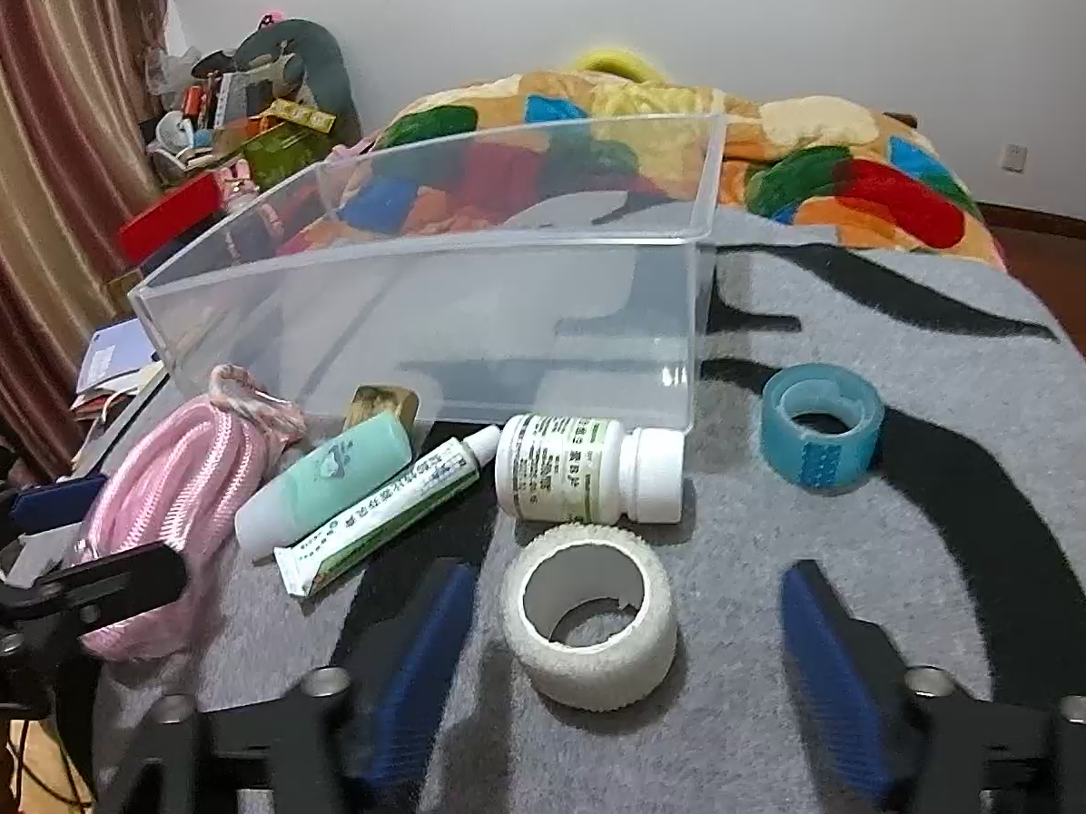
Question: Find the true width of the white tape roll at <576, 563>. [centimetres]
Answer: About 4 centimetres.

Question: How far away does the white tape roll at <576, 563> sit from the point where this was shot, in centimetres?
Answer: 13 centimetres.

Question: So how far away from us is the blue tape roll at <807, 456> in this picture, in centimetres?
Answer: The camera is 16 centimetres from the blue tape roll at <807, 456>.

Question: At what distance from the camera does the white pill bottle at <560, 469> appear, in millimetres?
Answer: Its depth is about 143 millimetres.

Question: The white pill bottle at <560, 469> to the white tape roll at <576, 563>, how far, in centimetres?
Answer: Around 3 centimetres, point to point.

